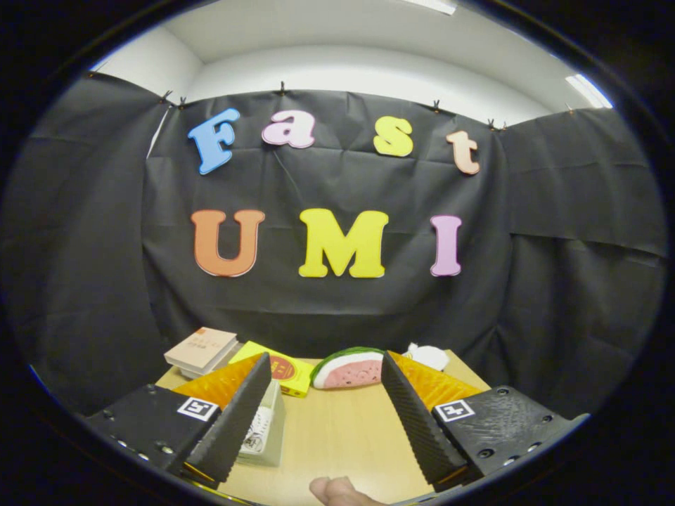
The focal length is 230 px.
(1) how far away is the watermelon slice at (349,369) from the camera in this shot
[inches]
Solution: About 24 inches.
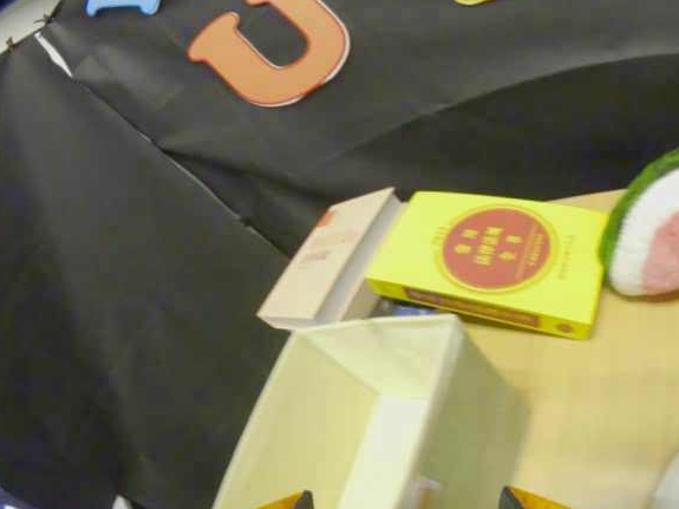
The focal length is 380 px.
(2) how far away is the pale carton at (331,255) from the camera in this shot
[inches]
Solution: About 20 inches.
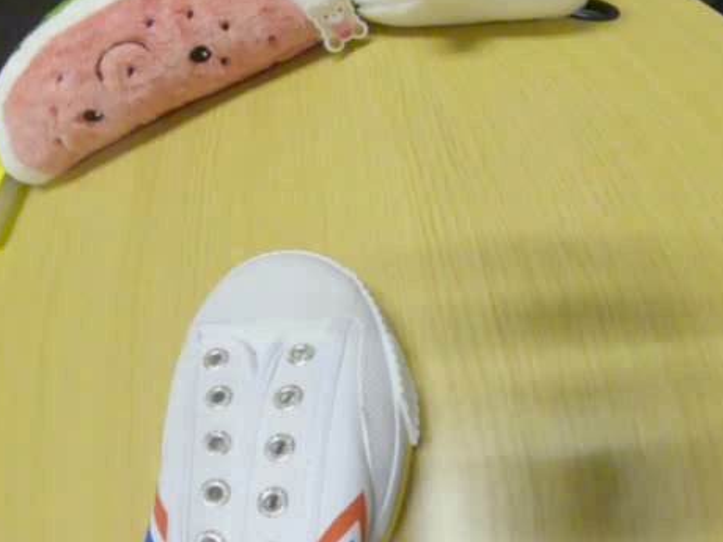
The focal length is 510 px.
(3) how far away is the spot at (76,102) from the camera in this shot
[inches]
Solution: About 11 inches.
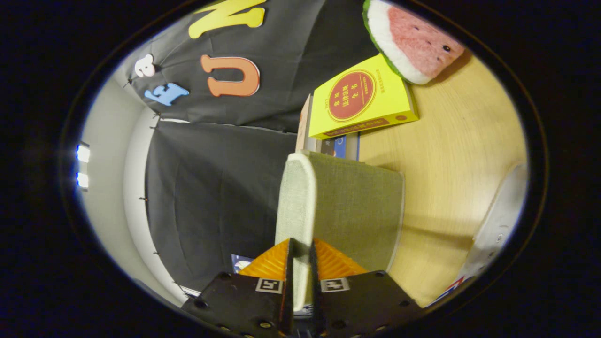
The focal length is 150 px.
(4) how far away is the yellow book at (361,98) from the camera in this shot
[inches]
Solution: About 9 inches.
